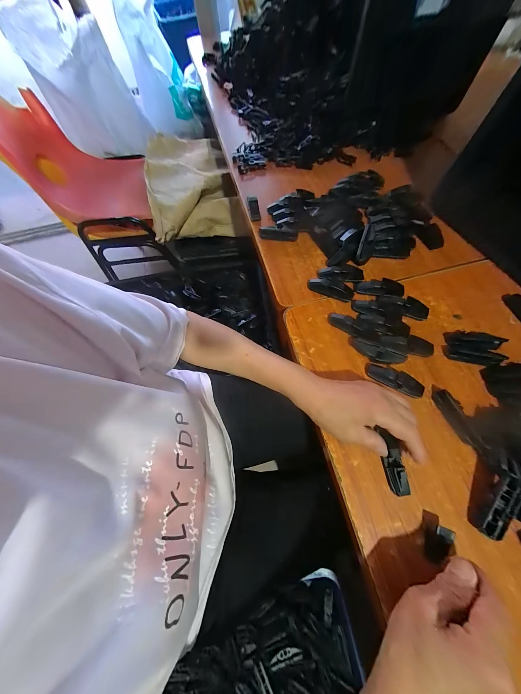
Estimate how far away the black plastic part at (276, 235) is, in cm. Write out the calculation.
Edge pixels: (258, 232), (298, 235)
True span ≈ 7.5 cm
Span in pixels = √((298 - 258)² + (235 - 232)²) = 40 px
Focal length ≈ 220 px
Depth = focal length × true span / span in pixels = 220 × 7.5 / 40 = 41.2 cm
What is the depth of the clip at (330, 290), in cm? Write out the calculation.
Edge pixels: (308, 281), (354, 295)
True span ≈ 7.9 cm
Span in pixels = √((354 - 308)² + (295 - 281)²) = 48 px
Depth = focal length × true span / span in pixels = 220 × 7.9 / 48 = 36.2 cm
